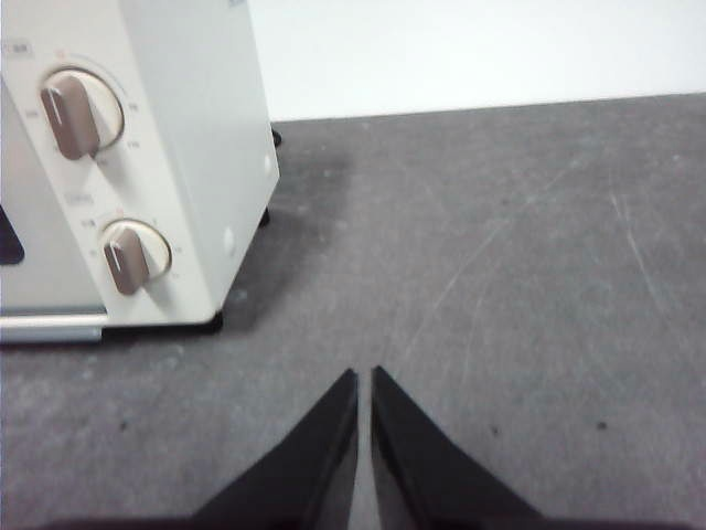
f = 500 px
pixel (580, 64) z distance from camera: 67 cm
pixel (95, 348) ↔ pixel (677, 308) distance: 38 cm
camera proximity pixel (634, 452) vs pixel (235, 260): pixel (634, 452)
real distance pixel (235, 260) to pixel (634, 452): 25 cm
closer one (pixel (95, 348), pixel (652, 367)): pixel (652, 367)
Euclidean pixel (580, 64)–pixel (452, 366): 55 cm
